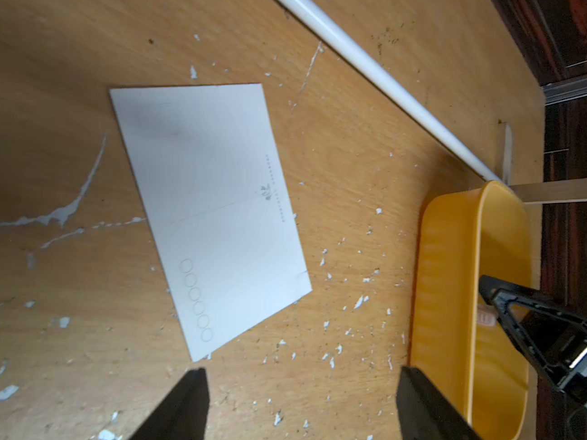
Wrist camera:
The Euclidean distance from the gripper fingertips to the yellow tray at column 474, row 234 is 9 in.
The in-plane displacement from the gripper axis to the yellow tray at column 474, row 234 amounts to 6 in right and 2 in down.
